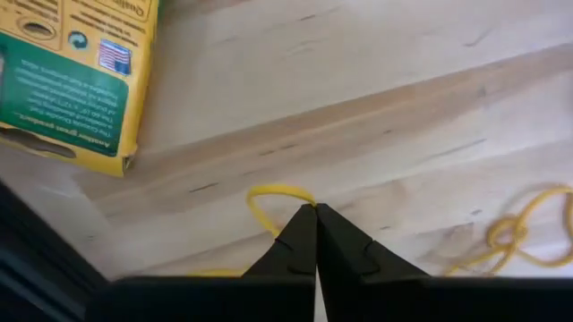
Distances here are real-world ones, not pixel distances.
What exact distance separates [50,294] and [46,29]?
14.4 centimetres

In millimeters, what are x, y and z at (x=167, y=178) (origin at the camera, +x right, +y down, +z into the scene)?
(-57, 7, 136)

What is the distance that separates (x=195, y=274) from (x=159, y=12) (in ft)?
0.472

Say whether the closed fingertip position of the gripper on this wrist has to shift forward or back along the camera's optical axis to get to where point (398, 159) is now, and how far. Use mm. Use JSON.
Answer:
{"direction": "forward", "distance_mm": 29}

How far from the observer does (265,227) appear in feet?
0.518

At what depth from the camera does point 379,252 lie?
0.068 m

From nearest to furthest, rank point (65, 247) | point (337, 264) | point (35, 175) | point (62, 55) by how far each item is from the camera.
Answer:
point (337, 264) → point (62, 55) → point (35, 175) → point (65, 247)

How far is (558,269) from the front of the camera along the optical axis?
196 millimetres

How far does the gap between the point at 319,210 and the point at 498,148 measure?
10.4 cm

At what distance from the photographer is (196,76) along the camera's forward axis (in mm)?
109

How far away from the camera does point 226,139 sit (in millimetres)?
125

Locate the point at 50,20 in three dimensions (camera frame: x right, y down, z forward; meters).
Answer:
(-0.076, -0.046, 0.091)

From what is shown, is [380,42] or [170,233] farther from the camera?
[170,233]

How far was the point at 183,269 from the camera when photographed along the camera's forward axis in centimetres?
17.5

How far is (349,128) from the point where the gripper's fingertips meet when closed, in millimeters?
42

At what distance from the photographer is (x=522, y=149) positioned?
0.142m

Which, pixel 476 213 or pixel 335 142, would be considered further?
pixel 476 213

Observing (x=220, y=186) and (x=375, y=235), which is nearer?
(x=220, y=186)

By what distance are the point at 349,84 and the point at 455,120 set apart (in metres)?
0.054

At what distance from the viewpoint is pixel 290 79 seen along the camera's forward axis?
0.368 ft

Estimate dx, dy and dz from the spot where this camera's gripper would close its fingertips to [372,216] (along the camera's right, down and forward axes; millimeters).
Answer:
(36, 10, 49)

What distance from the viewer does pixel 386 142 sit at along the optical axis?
13.2 centimetres

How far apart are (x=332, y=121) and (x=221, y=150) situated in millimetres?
50

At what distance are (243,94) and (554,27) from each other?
4.75 inches

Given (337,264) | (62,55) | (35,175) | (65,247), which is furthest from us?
(65,247)

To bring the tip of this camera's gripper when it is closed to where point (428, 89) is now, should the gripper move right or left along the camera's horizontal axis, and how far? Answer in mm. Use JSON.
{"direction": "right", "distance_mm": 48}

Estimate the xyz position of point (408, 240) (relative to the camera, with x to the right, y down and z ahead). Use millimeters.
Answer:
(71, 46, 172)
